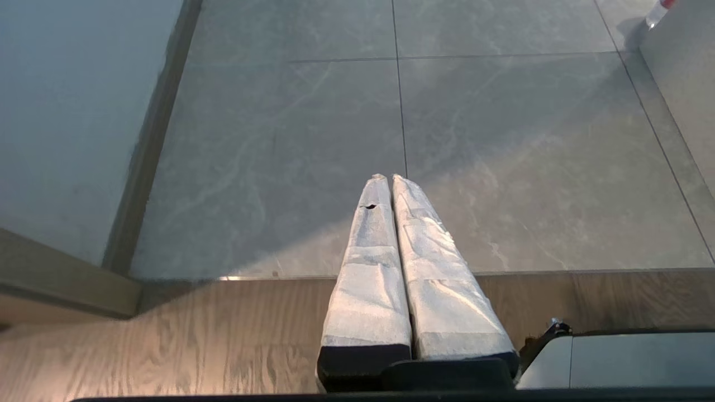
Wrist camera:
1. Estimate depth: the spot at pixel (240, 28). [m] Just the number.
1.093
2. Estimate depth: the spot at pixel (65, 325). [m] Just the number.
0.725
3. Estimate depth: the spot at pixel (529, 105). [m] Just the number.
0.930
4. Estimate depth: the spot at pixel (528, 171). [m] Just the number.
0.845
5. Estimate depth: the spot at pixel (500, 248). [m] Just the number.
0.765
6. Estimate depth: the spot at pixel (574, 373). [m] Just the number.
0.434
